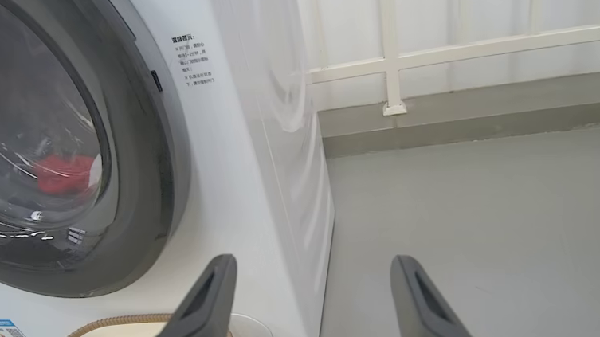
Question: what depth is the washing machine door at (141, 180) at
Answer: 40.8cm

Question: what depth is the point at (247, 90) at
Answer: 43.5cm

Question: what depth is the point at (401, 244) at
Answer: 83.4cm

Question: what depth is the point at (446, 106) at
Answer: 127.3cm

